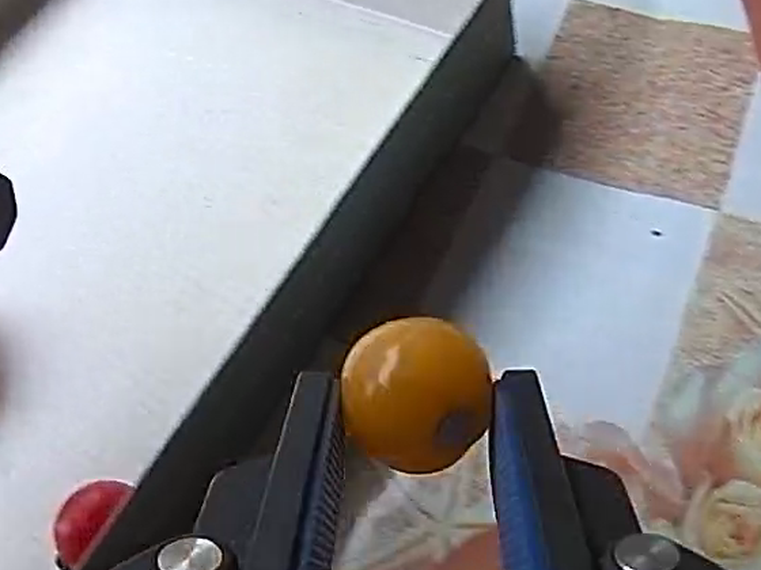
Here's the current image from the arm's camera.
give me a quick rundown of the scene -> A two-finger gripper has a shiny yellow-orange ball-like object between its jaws. To the left is a white flat surface with a dark side, with a red round object near its lower edge. Under and to the right is a patterned surface with pale and tan checks and floral prints.
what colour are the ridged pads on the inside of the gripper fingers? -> The ridged finger pads are blue.
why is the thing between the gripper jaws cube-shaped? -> It isn't a cube; the thing between the jaws is round.
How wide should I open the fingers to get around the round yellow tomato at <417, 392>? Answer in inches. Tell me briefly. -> Somewhere near 0.9 in.
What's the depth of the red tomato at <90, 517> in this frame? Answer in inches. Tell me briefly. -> Approximately 6.2 in.
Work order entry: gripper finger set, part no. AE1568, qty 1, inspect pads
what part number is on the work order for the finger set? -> The part number listed is AE1568.
